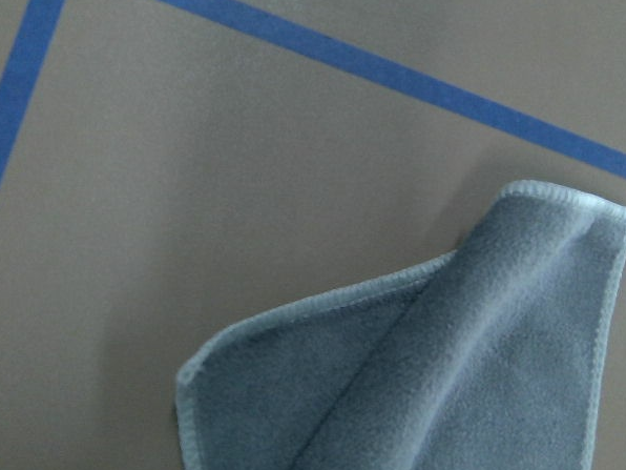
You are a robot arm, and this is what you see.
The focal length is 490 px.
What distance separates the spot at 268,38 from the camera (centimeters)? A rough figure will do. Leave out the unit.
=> 17
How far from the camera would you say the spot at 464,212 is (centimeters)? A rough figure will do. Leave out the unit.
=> 19
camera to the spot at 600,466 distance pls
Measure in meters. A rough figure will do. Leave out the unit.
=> 0.20
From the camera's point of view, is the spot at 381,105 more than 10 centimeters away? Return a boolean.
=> true
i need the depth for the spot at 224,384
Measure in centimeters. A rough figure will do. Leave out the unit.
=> 17
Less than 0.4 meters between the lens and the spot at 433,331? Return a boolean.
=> true
